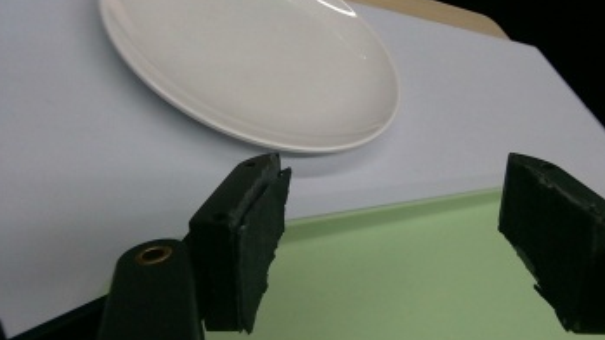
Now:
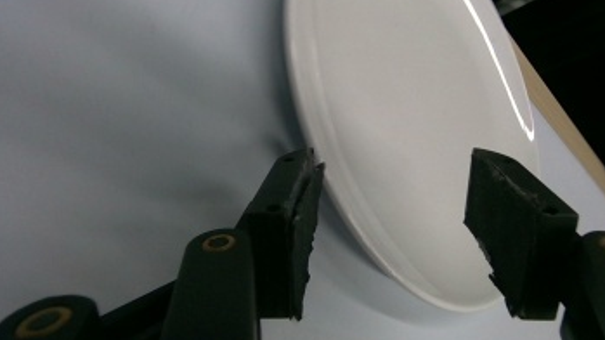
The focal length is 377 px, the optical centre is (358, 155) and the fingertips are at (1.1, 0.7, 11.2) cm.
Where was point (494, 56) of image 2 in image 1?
out of view
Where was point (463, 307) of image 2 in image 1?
[381, 129]
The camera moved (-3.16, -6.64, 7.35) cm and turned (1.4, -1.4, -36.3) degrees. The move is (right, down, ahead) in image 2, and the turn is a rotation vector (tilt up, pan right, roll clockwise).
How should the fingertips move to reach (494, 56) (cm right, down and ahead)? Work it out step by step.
Match in image 1: out of view, so can't triangulate
Estimated depth ~ 26.3 cm
Right of the camera = (x - centre x) * depth / focal length = (494 - 358) * 26.3 / 377 = 9.5 cm
Down from the camera = (y - centre y) * depth / focal length = (56 - 155) * 26.3 / 377 = -6.9 cm
From the fingertips = (right, down, depth) - fingertips = (9.5, -6.9, 26.3) - (1.1, 0.7, 11.2) = (8.4, -7.6, 15.1) cm
Between the fingers? no
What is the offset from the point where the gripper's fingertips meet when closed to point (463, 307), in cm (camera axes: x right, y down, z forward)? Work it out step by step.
Match in image 1: (381, 129)
Lens distortion: small
Corrected for the turn = (381, 129) rotated by (-1.4, 1.4, 36.3) degrees = (398, 159)
Disparity in y = 159 - 307 = -148 px
Pixels from centre = 159 - 155 = 4 px
Depth = (focal length * move down - pixels from centre * move ahead) / disparity = (377 * (-6.64) - 4 * 7.35) / (-148) = (-2503.28 - 29.4) / (-148) = -2532.68 / (-148) = 17.1 cm
Right of the camera = (x - centre x) * depth / focal length = (463 - 358) * 17.1 / 377 = 4.8 cm
Down from the camera = (y - centre y) * depth / focal length = (307 - 155) * 17.1 / 377 = 6.9 cm
From the fingertips = (right, down, depth) - fingertips = (4.8, 6.9, 17.1) - (1.1, 0.7, 11.2) = (3.7, 6.2, 5.9) cm
Between the fingers? no
